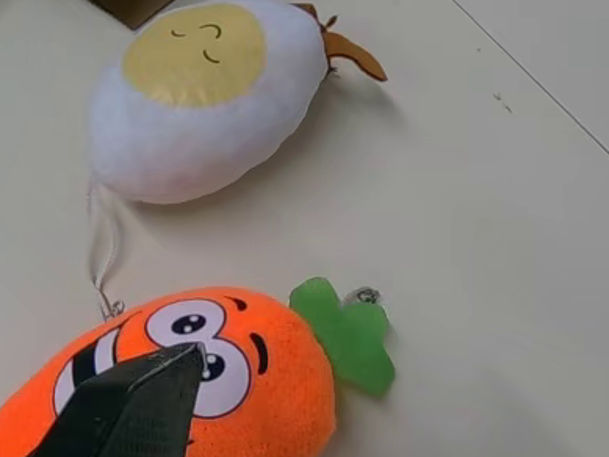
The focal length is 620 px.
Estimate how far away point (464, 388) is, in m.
0.216
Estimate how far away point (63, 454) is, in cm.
6.5
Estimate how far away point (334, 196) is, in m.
0.246
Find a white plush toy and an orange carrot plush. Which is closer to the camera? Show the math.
White plush toy: at (216, 82), depth ≈ 20.5 cm
Orange carrot plush: at (265, 403), depth ≈ 15.9 cm
Depths: 15.9 < 20.5
Answer: orange carrot plush
